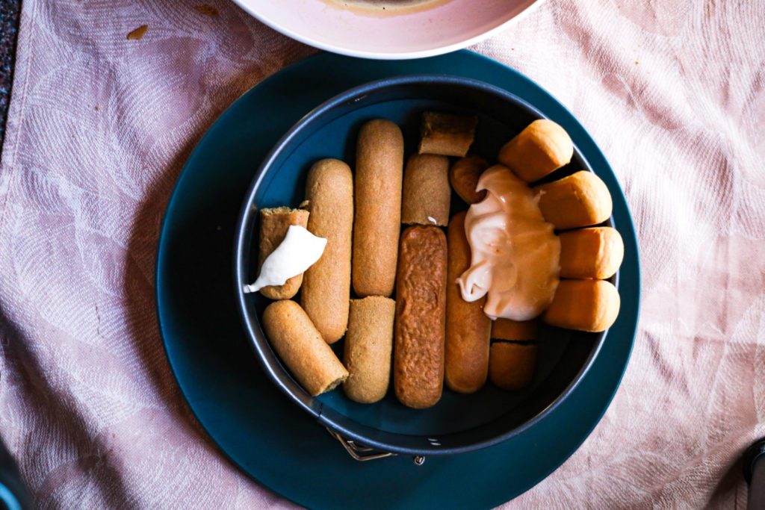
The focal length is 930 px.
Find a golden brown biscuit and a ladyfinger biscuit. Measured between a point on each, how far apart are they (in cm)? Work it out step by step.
Golden brown biscuit: at (420, 317), depth: about 49.8 cm
Ladyfinger biscuit: at (337, 251), depth: about 49.3 cm
Difference in the image plane: about 5.7 cm
Depth difference = 49.8 - 49.3 = 0.5 cm
Straight-line distance = sqrt(difference in the image plane^2 + depth difference^2) = sqrt(5.7^2 + 0.5^2) = 5.7 cm
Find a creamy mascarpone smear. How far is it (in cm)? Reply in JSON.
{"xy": [510, 249], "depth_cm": 49.4}
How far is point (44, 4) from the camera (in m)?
0.49
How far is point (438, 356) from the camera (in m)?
0.50
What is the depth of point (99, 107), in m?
0.50
